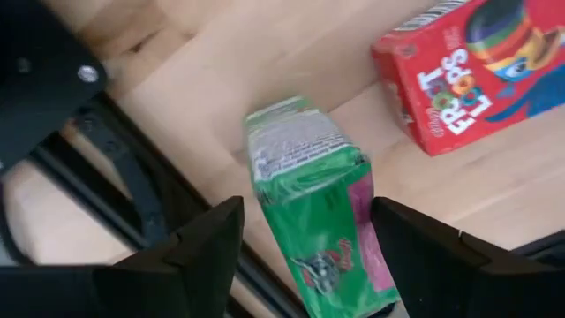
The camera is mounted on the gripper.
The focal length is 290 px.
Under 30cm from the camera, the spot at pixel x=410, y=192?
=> yep
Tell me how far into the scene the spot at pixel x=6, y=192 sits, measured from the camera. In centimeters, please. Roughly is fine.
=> 23cm
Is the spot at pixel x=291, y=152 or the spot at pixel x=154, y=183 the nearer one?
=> the spot at pixel x=291, y=152
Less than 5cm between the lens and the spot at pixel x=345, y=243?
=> nope
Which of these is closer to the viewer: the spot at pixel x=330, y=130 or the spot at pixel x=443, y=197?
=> the spot at pixel x=330, y=130
